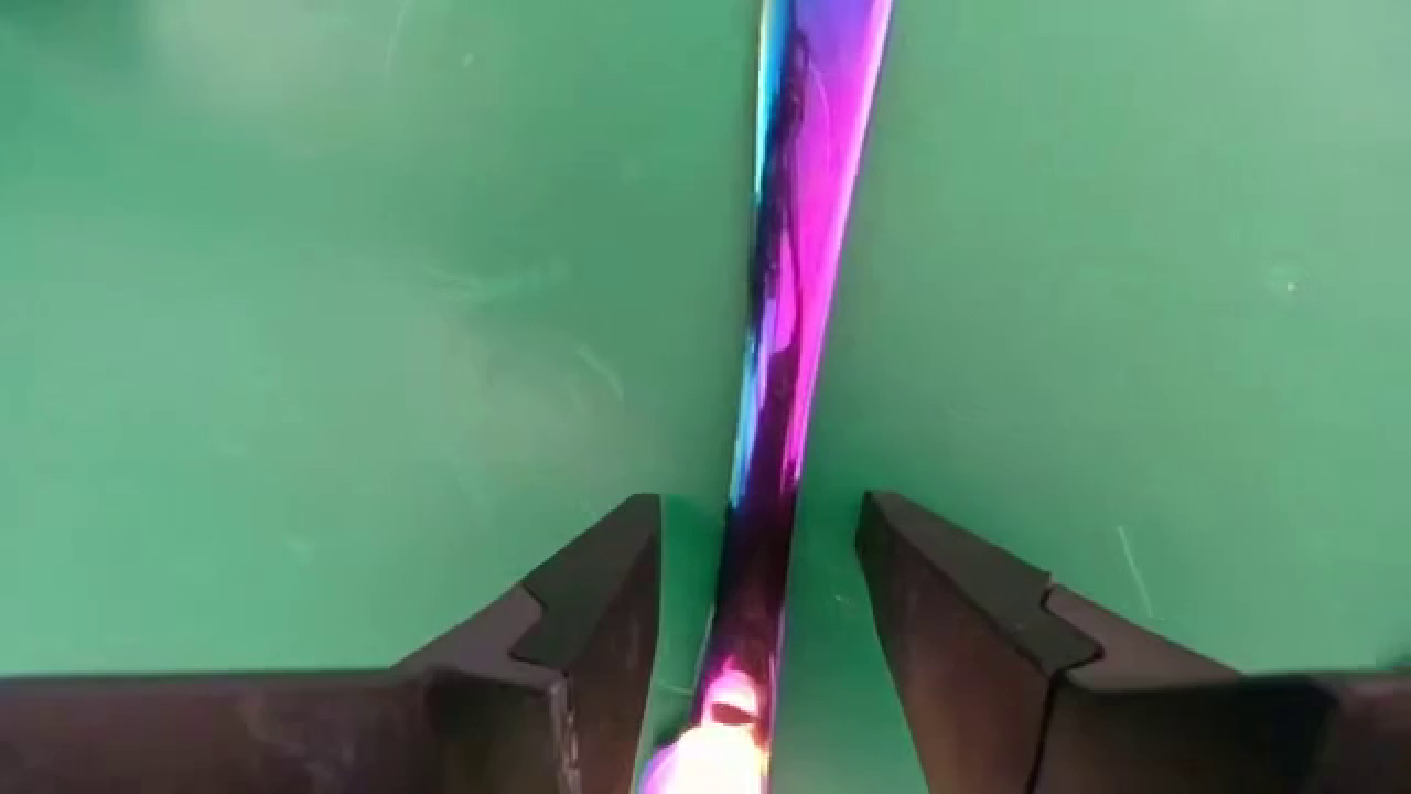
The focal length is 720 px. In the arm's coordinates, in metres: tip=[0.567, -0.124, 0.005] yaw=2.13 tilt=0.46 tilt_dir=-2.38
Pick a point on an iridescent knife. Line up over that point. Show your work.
Iridescent knife: pixel (788, 331)
Where the gripper would land: (777, 528)
Gap right in the image: about 0.002 m
Gap up in the image: about 0.029 m
Image right, in the arm's axes = (cos(yaw), sin(yaw)) = (cos(2.13), sin(2.13)) = (-0.531, 0.848)
Image up, in the arm's axes = (-sin(yaw), cos(yaw)) = (-0.848, -0.531)
Move = gap right * image right + gap up * image up = 0.002 * (-0.531, 0.848) + 0.029 * (-0.848, -0.531) = (-0.026, -0.014) m
Goal = tip + move = (0.567, -0.124) + (-0.026, -0.014) = (0.541, -0.138) m
Distance to move = sqrt((-0.026)^2 + (-0.014)^2) = 0.030 m
Lined up to begin with (within 0.02 m)? 0.030 >= 0.02, so no
